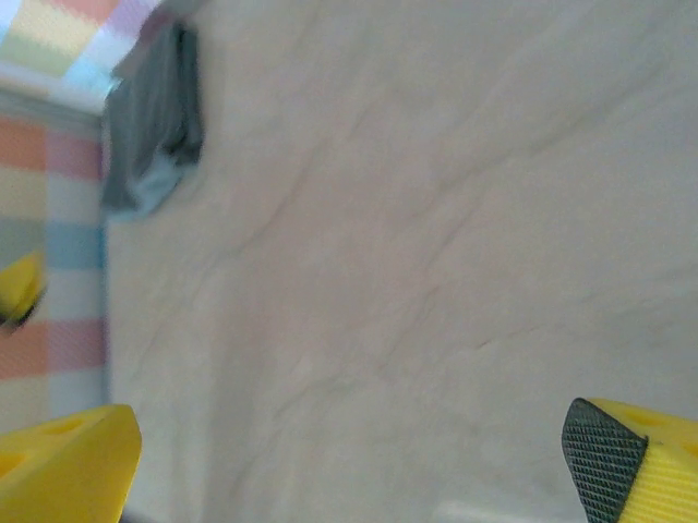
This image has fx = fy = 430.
1. Please estimate how far the t-shirt at column 153, row 120 lies from the point at column 278, row 497.
a: 89.7 cm b: 48.0 cm c: 312.9 cm d: 167.5 cm
b
2. what's the real distance the point at column 466, row 355 to the point at column 172, row 61
a: 99.4 cm b: 50.4 cm
b
3. Depth of the t-shirt at column 153, row 120 from the viewer?
a: 55.6 cm b: 92.6 cm
a
4. I'm wondering how far the point at column 256, row 150 is from the point at column 57, row 488.
a: 23.6 cm b: 86.5 cm c: 45.2 cm
c
5. In the actual world, the point at column 127, row 202 is how far from the point at column 381, row 483?
a: 52.5 cm b: 33.7 cm c: 21.6 cm
a
6. Say which is nearer to the lens: the point at column 381, row 483 or the point at column 57, row 488.
a: the point at column 57, row 488 b: the point at column 381, row 483
a
